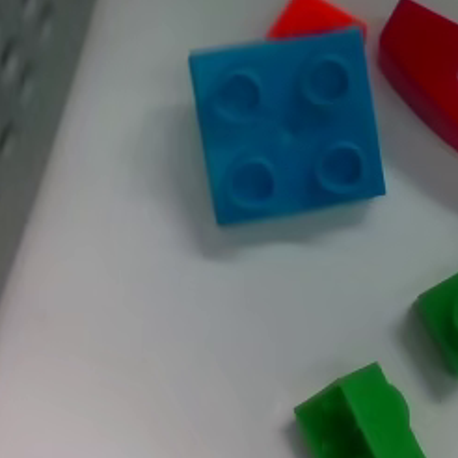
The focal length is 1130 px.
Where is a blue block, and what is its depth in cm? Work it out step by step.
Location: (291, 133)
Opposite edges: (274, 39), (302, 212)
Apparent span = √((302 - 274)² + (212 - 39)²) = 175 px
Real span ≈ 3.1 cm
Depth = focal length × real span / apparent span = 1130 × 3.1 / 175 = 20.0 cm
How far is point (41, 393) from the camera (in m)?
0.20
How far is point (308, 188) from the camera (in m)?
0.20
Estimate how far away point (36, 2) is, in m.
0.17
